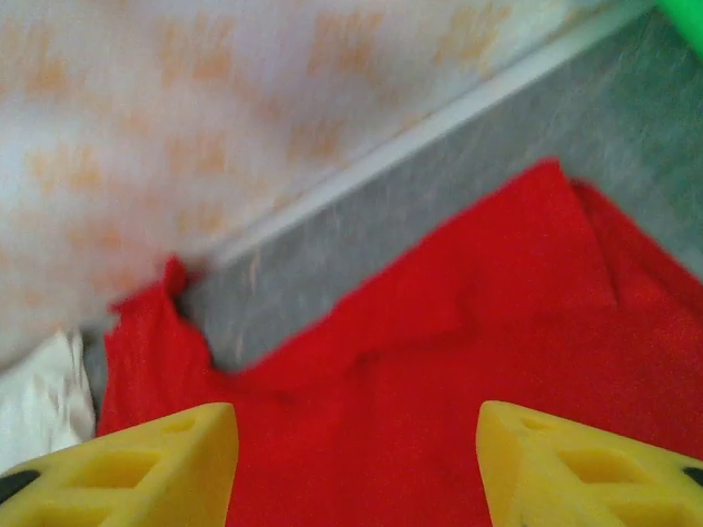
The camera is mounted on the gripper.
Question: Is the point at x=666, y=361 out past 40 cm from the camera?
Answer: No

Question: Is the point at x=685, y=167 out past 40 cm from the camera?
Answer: No

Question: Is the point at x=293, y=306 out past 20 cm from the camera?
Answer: Yes

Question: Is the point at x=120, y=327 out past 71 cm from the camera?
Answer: No

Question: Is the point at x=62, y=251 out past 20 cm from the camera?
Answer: Yes

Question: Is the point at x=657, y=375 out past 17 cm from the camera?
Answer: Yes

